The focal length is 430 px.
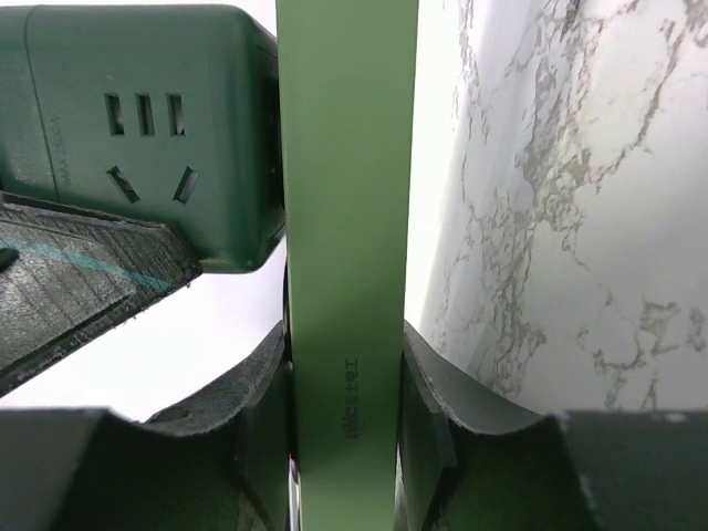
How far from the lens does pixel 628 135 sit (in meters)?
0.085

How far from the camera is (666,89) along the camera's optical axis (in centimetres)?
7.8

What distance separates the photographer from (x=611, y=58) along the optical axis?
0.299 feet

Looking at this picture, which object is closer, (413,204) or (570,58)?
(570,58)

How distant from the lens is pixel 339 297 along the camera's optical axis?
0.344 feet

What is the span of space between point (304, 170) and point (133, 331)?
671mm

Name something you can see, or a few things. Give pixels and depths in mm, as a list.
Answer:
- cube [144, 133]: 87 mm

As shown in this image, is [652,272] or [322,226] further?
[322,226]

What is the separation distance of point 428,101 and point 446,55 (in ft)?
0.067

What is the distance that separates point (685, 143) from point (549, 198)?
3.5 cm

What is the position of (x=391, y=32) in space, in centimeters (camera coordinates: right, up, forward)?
(0.8, 4.7, 8.7)

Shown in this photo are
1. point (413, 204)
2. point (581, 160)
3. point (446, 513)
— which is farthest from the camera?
point (413, 204)

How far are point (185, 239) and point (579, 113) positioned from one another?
0.306 feet

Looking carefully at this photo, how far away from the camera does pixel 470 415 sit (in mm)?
69

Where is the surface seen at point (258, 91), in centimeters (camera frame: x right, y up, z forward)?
(-1.9, 3.6, 8.8)

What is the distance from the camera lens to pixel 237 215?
92 millimetres

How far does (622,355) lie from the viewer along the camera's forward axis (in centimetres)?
8.1

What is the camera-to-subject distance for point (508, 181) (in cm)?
12.5
